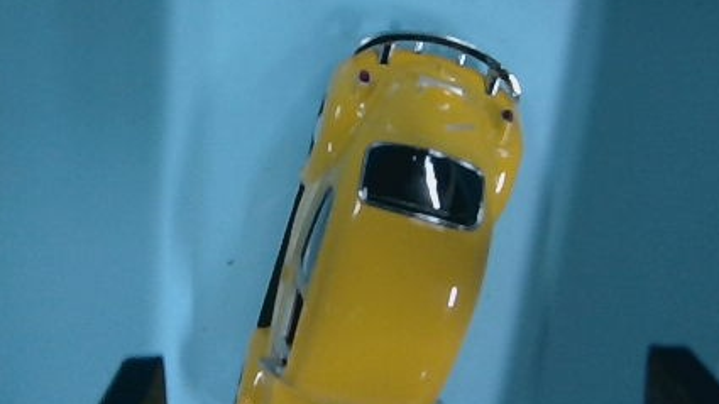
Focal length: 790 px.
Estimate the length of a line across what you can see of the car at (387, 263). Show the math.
Physical span ≈ 4.9 cm
Edge pixels: (284, 232), (477, 291)
Apparent span = √((477 - 284)² + (291 - 232)²) = 202 px
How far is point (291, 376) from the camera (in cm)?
18.0
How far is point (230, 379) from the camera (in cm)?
22.1
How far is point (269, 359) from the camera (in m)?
0.191
